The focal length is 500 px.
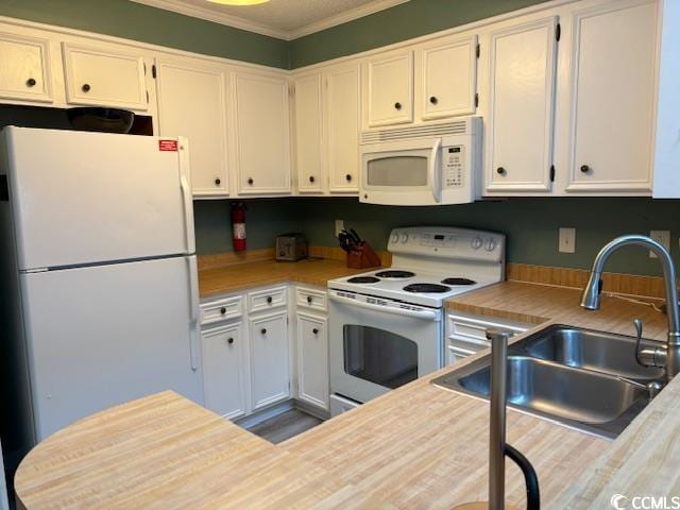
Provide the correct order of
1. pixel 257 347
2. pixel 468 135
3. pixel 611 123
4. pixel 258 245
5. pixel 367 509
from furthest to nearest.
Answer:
pixel 258 245
pixel 257 347
pixel 468 135
pixel 611 123
pixel 367 509

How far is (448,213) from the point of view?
302 centimetres

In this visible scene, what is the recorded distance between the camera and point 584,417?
1.47m

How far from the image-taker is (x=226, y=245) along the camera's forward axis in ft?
11.6

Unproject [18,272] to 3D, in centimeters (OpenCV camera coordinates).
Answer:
(-132, 7, 204)

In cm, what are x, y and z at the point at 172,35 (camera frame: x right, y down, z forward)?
(-100, -130, 296)

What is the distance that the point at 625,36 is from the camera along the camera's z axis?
200 cm

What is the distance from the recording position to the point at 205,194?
9.95ft

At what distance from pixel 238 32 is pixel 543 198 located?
2.19 meters

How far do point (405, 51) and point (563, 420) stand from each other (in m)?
2.22

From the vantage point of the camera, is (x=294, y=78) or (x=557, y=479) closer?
(x=557, y=479)

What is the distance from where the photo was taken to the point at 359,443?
1043mm

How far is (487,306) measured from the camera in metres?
2.20

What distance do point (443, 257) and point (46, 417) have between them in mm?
2148

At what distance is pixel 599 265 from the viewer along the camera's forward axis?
115cm

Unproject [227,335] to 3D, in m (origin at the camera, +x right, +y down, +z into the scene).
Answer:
(-0.65, 0.46, 2.88)

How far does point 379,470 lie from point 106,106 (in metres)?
2.41

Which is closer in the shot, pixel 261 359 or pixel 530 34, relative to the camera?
pixel 530 34

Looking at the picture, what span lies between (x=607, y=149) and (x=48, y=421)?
2.65 meters

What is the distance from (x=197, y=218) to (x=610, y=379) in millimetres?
2667

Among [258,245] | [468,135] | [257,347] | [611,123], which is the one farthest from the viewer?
[258,245]

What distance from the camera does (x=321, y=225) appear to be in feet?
12.6
